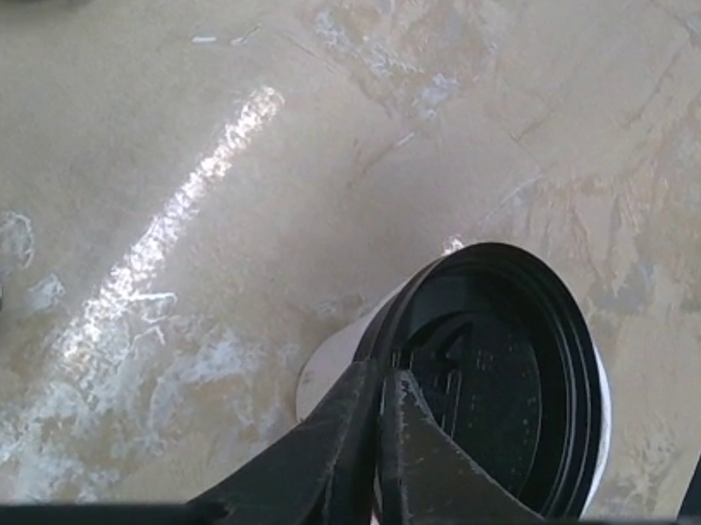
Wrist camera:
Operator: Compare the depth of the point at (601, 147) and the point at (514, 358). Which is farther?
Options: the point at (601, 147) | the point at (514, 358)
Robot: the point at (601, 147)
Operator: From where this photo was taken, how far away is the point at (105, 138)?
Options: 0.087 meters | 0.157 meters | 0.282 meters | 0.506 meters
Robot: 0.282 meters
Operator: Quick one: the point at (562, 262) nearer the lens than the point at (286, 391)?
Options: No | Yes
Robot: No
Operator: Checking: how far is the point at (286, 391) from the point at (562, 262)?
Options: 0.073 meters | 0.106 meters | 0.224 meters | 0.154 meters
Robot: 0.154 meters
